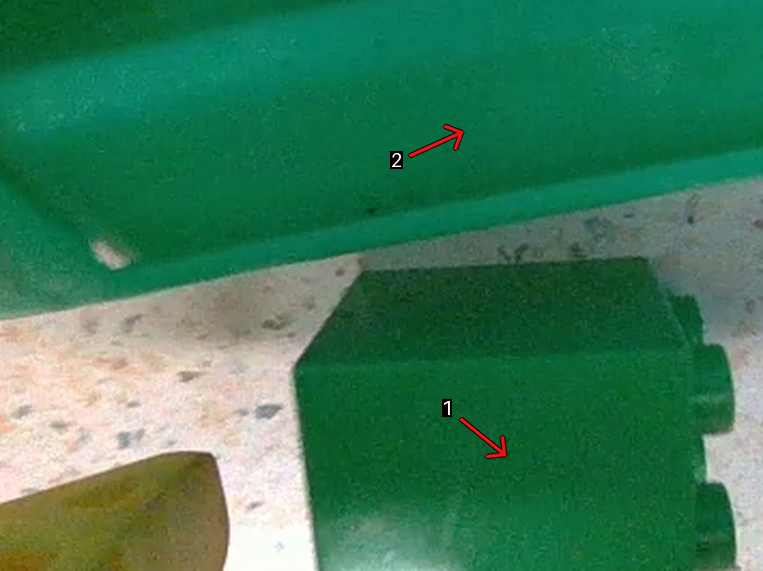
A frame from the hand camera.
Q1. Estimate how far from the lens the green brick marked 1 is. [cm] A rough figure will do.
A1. About 8 cm

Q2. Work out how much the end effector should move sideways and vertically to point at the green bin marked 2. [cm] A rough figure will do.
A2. 0 cm to the left; 5 cm up

